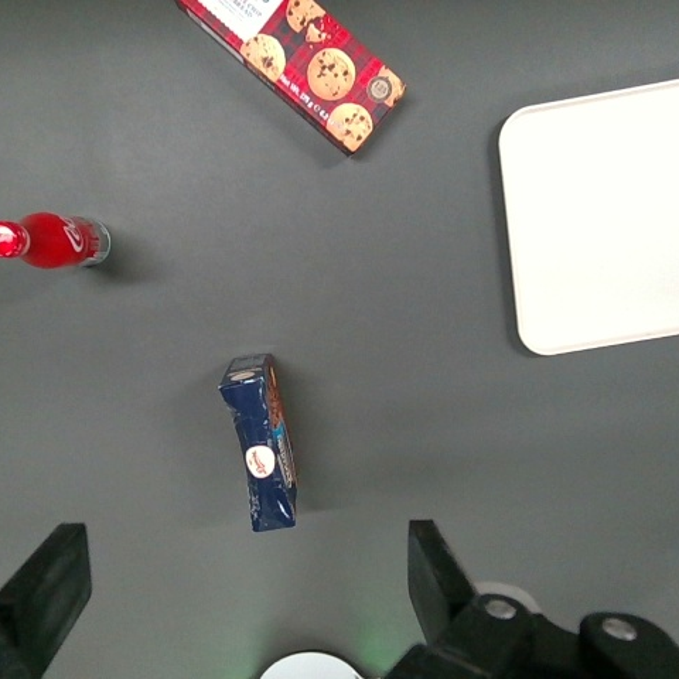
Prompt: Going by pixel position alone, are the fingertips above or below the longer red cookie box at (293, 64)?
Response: Below

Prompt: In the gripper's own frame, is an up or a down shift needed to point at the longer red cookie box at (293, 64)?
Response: Up

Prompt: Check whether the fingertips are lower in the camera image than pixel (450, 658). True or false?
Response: False

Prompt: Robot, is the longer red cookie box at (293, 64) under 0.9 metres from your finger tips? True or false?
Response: True

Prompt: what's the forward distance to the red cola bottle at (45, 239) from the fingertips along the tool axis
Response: 27.4 centimetres

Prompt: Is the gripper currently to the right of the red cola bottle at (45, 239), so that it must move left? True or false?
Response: True

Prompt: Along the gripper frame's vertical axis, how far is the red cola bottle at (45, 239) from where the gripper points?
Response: 9.0 centimetres up

